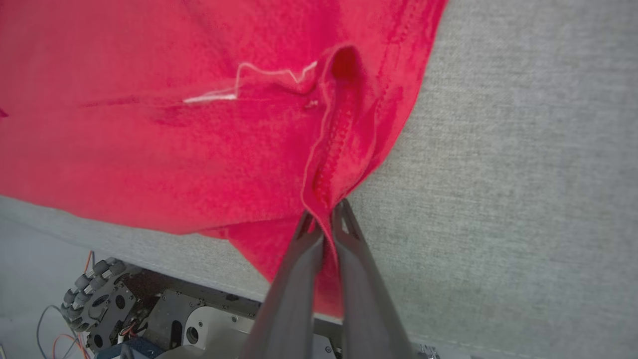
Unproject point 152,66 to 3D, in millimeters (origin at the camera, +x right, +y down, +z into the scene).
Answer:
(-85, -58, 124)

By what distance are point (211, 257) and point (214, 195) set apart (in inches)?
1.63

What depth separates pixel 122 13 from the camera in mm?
124

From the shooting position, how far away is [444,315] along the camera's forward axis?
10.5 cm

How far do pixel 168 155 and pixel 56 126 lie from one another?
8.8 cm

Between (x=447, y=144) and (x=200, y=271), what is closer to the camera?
(x=447, y=144)

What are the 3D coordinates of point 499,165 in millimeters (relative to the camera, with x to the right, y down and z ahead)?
(70, -5, 93)

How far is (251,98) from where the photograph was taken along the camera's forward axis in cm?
11.0

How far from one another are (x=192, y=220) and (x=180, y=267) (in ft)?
0.144

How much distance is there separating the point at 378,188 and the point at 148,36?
13.8 centimetres

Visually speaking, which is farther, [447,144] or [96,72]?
[96,72]

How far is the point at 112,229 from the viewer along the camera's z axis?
0.162 meters

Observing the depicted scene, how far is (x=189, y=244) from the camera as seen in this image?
14.2 cm

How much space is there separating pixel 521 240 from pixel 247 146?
12.0 cm

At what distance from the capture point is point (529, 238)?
0.092 metres

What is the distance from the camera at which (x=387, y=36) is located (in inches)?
3.61

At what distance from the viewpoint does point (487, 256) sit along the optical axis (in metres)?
0.097

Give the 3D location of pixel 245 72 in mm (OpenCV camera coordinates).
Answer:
(-32, -47, 109)

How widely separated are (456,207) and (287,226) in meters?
0.072

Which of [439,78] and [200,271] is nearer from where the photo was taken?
[439,78]

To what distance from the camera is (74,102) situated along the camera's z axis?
5.53 inches
